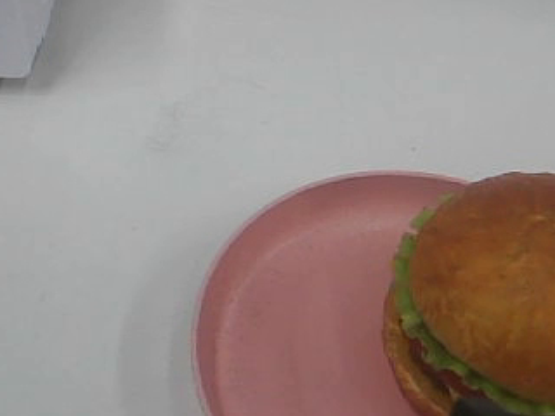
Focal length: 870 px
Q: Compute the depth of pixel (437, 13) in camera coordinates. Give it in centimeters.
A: 60.1cm
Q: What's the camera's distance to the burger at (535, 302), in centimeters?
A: 32.1cm
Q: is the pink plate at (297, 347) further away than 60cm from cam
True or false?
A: false
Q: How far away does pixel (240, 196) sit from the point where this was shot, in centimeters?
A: 47.6cm
